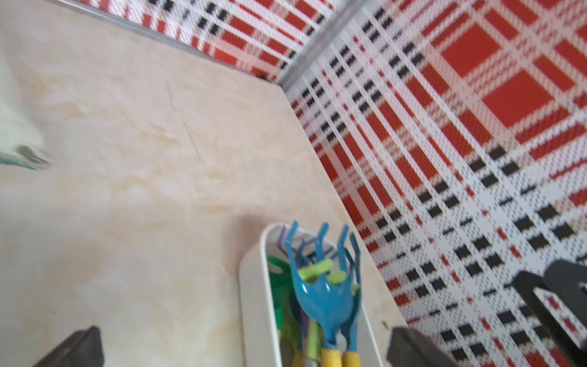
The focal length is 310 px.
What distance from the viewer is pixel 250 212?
0.47 m

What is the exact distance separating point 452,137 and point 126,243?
59.8 cm

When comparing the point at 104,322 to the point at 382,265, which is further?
the point at 382,265

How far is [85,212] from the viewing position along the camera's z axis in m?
0.29

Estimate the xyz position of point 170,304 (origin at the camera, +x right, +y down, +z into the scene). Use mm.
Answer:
(-127, 116, 305)

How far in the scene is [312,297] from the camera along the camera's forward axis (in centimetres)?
32.1

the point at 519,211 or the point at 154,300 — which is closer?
the point at 154,300

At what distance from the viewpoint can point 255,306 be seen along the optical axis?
1.098 ft

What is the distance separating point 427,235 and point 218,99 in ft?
1.56

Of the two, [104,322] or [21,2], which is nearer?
[104,322]

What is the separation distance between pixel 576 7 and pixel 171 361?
0.73 m

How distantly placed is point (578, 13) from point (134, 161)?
0.69m

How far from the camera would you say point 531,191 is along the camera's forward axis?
1.888ft

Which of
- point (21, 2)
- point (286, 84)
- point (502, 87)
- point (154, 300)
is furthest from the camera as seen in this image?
point (286, 84)

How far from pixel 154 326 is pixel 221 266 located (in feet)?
0.35

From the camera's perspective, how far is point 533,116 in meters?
0.57

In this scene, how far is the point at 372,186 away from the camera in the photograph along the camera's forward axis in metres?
0.74

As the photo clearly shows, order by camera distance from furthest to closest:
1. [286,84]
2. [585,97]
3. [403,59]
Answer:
1. [286,84]
2. [403,59]
3. [585,97]

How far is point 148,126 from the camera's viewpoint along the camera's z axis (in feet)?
1.34

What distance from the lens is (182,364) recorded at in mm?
285

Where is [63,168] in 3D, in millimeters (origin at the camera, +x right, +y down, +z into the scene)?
(-241, -14, 291)

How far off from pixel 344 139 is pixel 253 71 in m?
0.28

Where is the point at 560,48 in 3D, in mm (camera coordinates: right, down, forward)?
(413, -201, 557)
